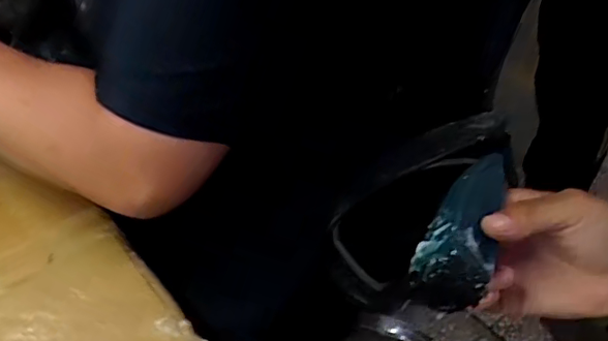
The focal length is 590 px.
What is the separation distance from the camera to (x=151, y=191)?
45.2 cm

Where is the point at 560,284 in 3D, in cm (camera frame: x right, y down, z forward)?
(15.5, 6.9, 35.9)

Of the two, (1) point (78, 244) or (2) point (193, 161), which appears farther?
(1) point (78, 244)

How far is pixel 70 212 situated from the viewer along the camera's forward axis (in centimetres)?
55.0

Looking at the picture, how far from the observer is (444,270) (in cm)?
28.0

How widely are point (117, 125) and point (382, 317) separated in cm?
88.0

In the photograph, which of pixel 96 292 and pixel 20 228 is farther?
pixel 20 228

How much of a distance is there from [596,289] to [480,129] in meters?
0.457

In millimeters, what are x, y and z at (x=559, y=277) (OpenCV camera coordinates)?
(154, 64, 357)

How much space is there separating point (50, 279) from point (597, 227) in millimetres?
424

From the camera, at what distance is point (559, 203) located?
0.330m

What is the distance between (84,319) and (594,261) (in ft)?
1.213

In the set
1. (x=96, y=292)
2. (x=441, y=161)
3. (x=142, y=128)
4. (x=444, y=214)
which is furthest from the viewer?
(x=441, y=161)

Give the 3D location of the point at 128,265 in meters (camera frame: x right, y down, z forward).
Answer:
(-0.151, 0.082, 0.512)

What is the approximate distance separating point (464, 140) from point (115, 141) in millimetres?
483

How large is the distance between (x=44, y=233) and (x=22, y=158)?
10.6 cm

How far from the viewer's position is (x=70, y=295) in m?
0.492

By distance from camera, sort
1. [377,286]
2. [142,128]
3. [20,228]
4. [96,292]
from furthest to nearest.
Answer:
[377,286]
[20,228]
[96,292]
[142,128]

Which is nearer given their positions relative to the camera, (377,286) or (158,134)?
(158,134)

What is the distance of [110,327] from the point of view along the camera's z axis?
0.462m

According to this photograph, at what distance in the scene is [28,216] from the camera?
55.6 cm

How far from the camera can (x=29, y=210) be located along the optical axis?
22.10 inches

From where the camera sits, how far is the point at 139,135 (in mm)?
425
